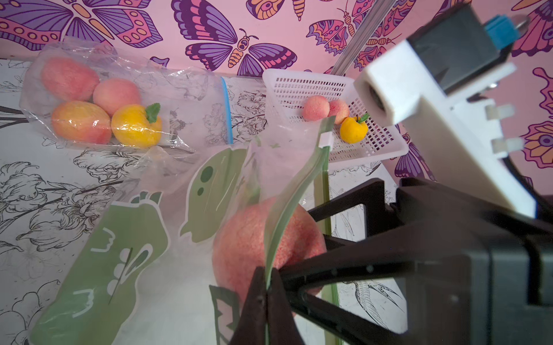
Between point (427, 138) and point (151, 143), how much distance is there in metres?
0.367

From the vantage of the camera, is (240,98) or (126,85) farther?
(240,98)

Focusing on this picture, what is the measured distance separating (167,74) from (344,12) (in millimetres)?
533

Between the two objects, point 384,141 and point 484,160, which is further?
point 384,141

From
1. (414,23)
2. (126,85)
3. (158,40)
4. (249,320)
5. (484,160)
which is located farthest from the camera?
(414,23)

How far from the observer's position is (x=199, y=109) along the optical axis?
45.3 centimetres

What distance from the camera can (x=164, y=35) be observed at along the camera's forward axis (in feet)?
1.458

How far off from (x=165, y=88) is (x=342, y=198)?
1.512ft

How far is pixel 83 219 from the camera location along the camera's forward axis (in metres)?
0.277

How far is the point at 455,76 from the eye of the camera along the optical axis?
8.3 cm

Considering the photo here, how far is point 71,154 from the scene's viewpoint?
0.311 m

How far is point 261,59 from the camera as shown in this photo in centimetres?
59.3

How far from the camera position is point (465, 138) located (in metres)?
0.087

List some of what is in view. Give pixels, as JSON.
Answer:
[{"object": "peach", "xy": [239, 245]}, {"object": "zip-top bag", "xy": [134, 254]}, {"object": "green zipper strip", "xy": [287, 202]}]

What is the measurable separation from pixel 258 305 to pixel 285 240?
1.63 inches

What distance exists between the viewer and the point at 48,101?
0.286 meters

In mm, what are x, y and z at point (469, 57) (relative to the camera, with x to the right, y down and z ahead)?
(84, -44, 81)

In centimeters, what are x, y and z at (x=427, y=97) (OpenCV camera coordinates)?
(7.3, -3.0, 8.7)
